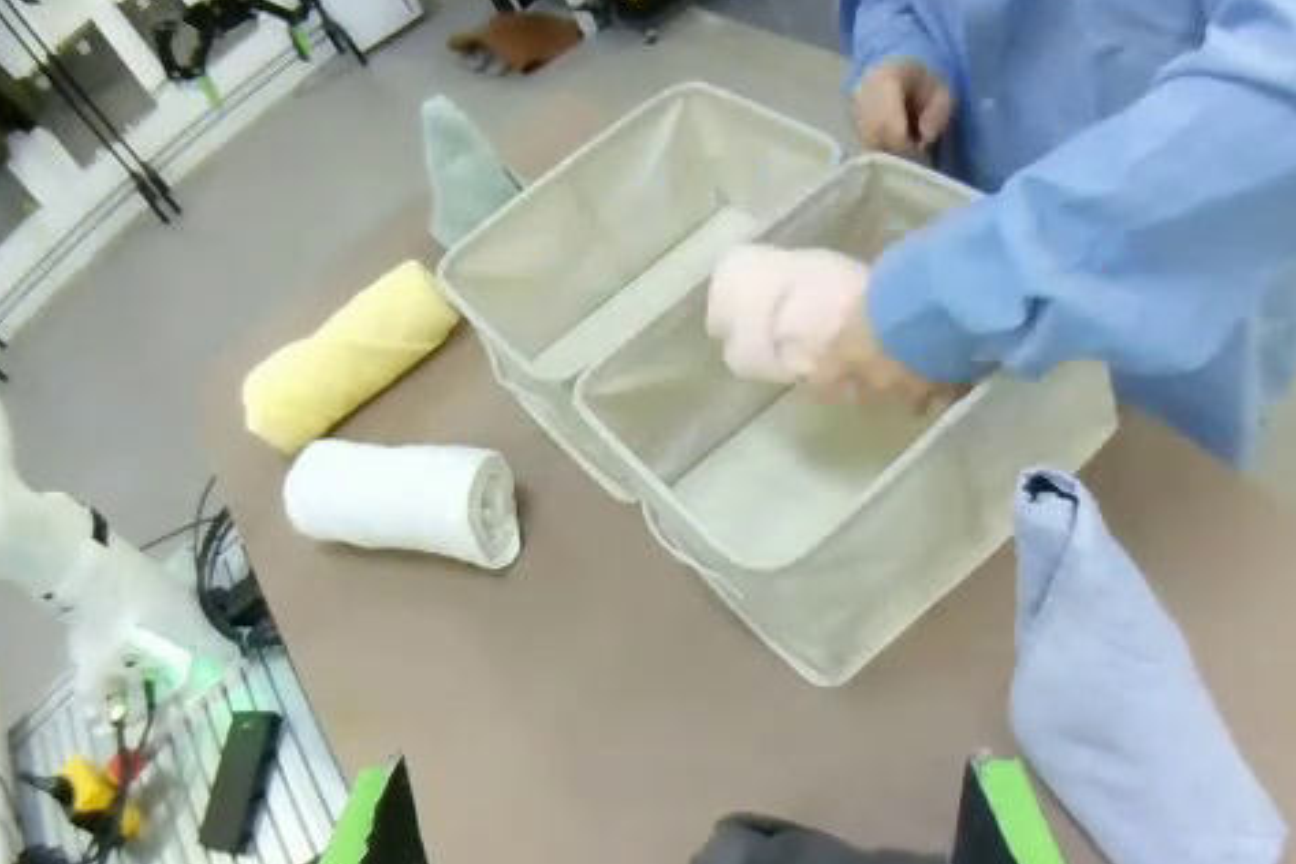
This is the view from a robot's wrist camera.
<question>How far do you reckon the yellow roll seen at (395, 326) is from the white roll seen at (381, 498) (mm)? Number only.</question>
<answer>220</answer>
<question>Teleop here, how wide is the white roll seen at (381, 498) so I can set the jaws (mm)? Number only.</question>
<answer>79</answer>
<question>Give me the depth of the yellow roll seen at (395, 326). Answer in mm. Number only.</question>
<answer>892</answer>
